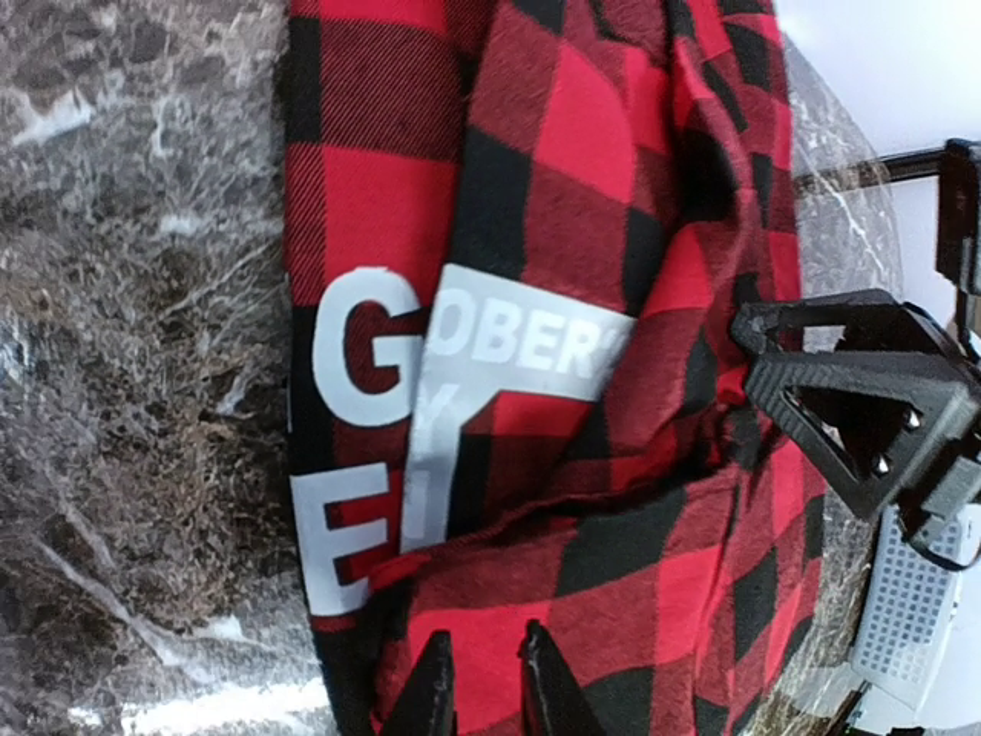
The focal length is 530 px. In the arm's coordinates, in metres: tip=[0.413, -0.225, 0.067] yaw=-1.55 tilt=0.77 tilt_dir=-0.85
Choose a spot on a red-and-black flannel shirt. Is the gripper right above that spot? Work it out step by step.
Red-and-black flannel shirt: pixel (583, 154)
Where the gripper would land: (418, 605)
Gap right in the picture ~ 0.046 m
Gap up in the picture ~ 0.115 m
Picture right, in the arm's axes = (cos(yaw), sin(yaw)) = (cos(-1.55), sin(-1.55)) = (0.021, -1.000)
Picture up, in the arm's axes = (-sin(yaw), cos(yaw)) = (1.000, 0.021)
Move = gap right * picture right + gap up * picture up = 0.046 * (0.021, -1.000) + 0.115 * (1.000, 0.021) = (0.116, -0.044) m
New position = tip + move = (0.413, -0.225) + (0.116, -0.044) = (0.529, -0.269) m
Distance to move = sqrt(0.116**2 + (-0.044)**2) = 0.124 m
Lined up (within 0.02 m)? 0.124 >= 0.02, so no
